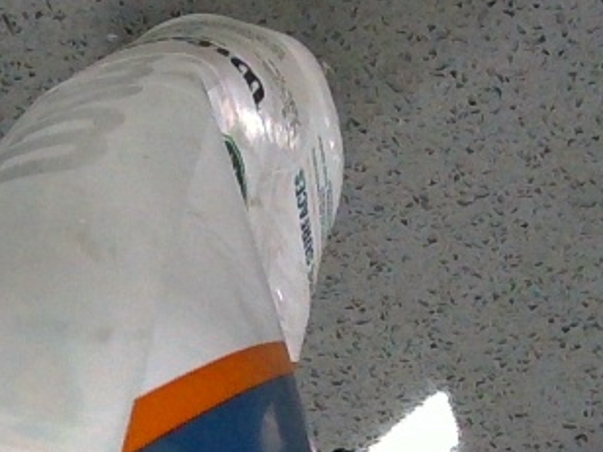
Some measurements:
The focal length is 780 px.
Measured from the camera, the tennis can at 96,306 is 0.07 m away.
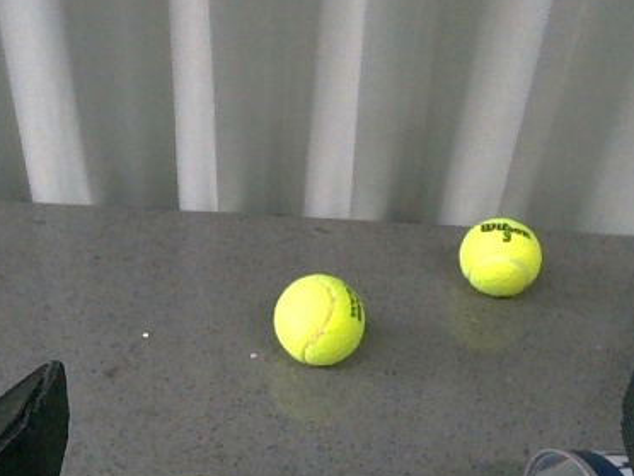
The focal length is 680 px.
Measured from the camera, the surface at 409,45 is 0.63 m away.
